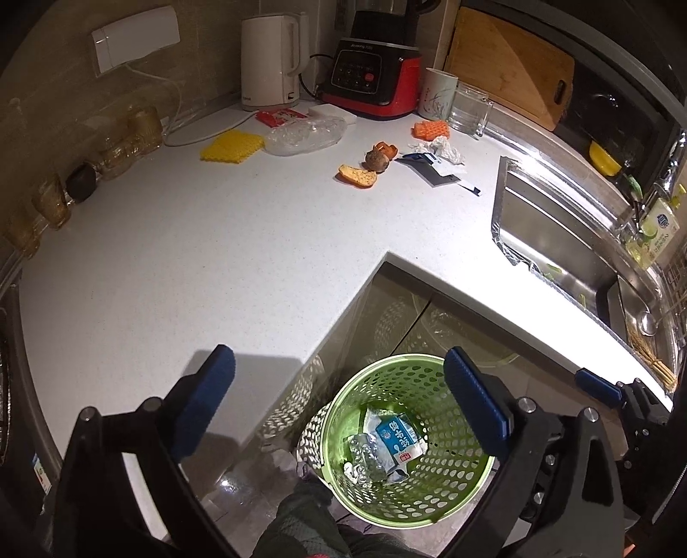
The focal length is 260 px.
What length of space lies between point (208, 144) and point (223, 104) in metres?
0.250

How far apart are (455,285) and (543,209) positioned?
0.512m

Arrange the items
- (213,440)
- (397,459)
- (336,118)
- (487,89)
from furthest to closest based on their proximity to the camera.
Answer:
1. (487,89)
2. (397,459)
3. (336,118)
4. (213,440)

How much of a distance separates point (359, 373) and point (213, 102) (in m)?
0.713

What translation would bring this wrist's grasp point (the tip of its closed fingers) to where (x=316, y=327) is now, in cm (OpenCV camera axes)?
(-1.9, 0.6, 9.1)

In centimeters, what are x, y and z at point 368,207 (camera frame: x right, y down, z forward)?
(3.5, -8.9, 31.8)

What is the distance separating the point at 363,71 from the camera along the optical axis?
1.444 ft

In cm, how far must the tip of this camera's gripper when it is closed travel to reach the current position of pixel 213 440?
13.1

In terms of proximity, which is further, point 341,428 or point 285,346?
point 341,428

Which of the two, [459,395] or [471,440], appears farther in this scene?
[471,440]

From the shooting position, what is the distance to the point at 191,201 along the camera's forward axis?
309 millimetres

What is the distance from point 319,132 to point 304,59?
0.740ft

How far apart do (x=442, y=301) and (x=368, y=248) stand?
0.362 feet

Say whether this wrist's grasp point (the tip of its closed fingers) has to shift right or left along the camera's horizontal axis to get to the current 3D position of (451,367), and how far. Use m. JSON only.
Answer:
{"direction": "right", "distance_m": 0.048}

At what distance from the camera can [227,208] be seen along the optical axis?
11.88 inches

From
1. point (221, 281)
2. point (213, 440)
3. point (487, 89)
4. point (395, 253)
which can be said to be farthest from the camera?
point (487, 89)

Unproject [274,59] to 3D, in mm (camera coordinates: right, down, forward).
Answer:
(-142, -481, 415)

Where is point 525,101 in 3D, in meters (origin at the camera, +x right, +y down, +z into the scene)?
(0.557, -0.537, 0.505)

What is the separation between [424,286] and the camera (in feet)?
0.976

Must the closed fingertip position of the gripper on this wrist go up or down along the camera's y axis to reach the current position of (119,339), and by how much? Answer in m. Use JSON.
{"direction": "down", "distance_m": 0.024}

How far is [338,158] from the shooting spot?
388 mm

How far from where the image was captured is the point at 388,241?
0.287 m

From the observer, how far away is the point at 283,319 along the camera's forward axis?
22.3 centimetres

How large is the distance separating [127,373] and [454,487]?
45.6 cm

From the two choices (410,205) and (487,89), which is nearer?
(410,205)

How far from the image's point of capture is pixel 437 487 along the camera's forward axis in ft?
1.057

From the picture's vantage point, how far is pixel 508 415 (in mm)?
62
